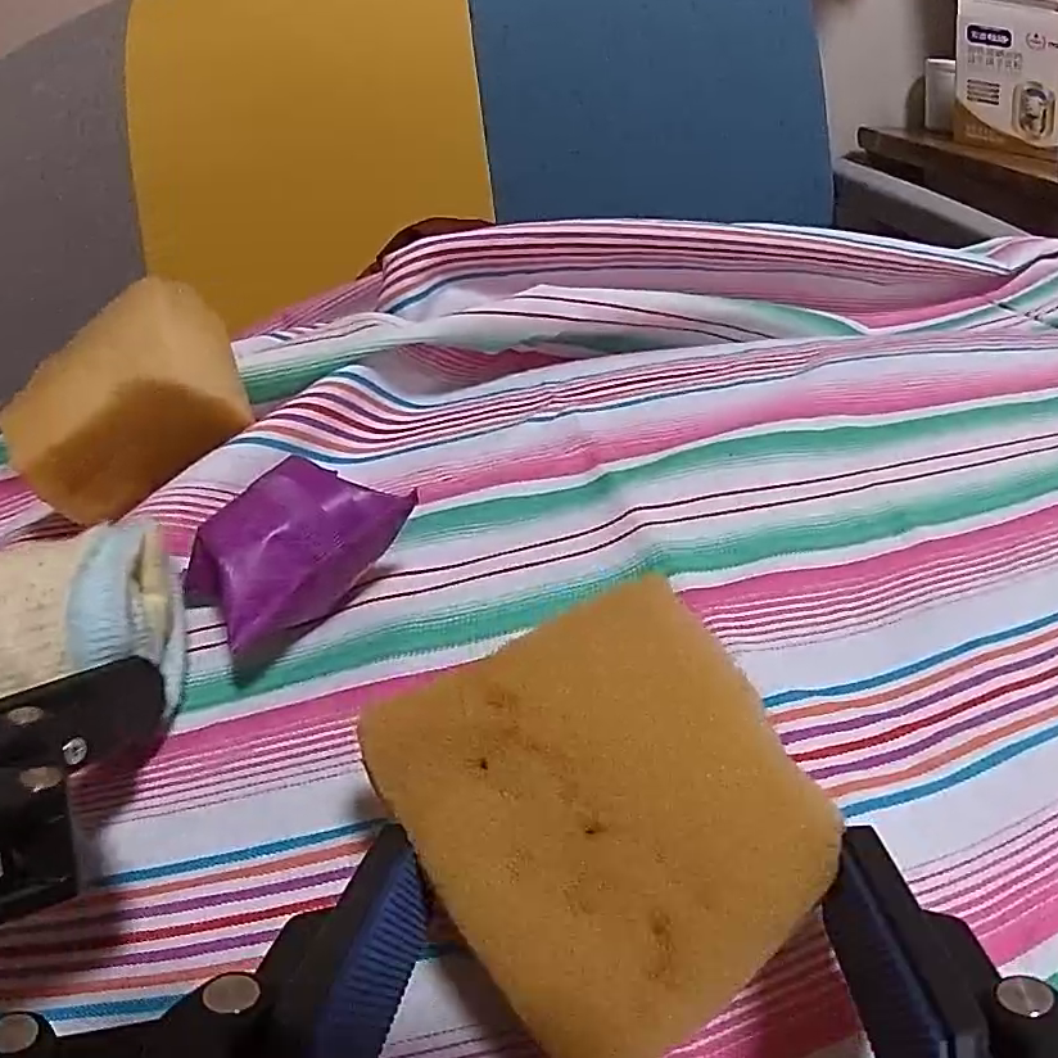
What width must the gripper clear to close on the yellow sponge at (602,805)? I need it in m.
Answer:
About 0.056 m, judging by the image.
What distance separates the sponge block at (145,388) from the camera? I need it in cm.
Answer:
Depth: 20.0 cm.
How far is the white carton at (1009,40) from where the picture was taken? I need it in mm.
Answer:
Looks like 715 mm.
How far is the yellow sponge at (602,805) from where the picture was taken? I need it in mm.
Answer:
113 mm from the camera.
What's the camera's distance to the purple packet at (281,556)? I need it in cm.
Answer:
That's 17.4 cm.
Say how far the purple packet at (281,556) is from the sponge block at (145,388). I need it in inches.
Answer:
Around 3.5 in.
